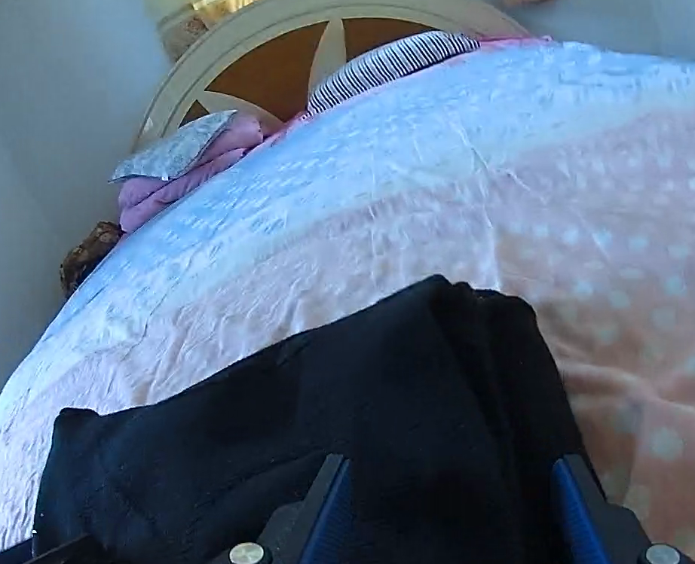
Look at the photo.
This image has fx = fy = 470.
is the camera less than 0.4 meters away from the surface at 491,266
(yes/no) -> yes
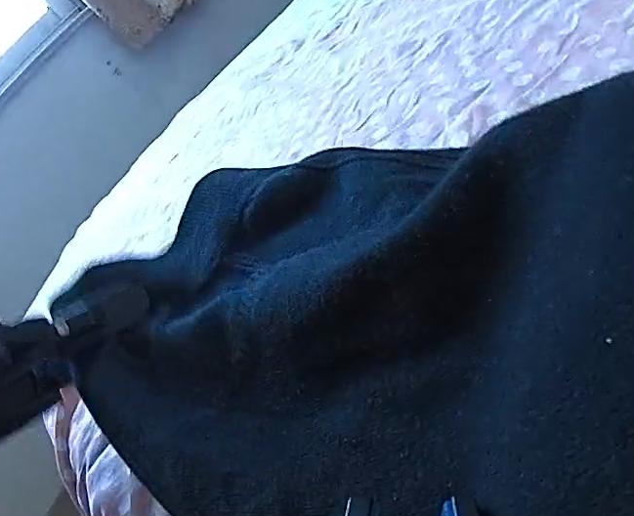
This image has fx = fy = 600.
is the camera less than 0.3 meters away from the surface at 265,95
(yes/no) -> no
